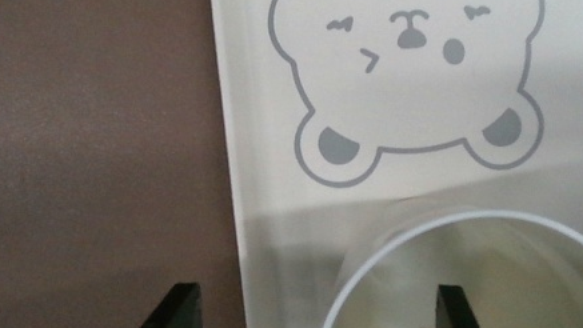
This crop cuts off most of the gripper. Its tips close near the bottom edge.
Input: Compute the distance along the gripper's forward axis from the finger tips to the cup at pixel (546, 291). (in cm) Answer in JSON.
Output: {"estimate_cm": 0.9}
Input: In this image, how far are the gripper's fingertips from the tray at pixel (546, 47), in cm? Answer in JSON.
Output: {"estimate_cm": 13.0}
Input: What planar move lines the claw up with the cup at pixel (546, 291), no forward motion, in cm? Answer in JSON. Positive means right and up.
Output: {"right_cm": 7.6, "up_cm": 0.6}
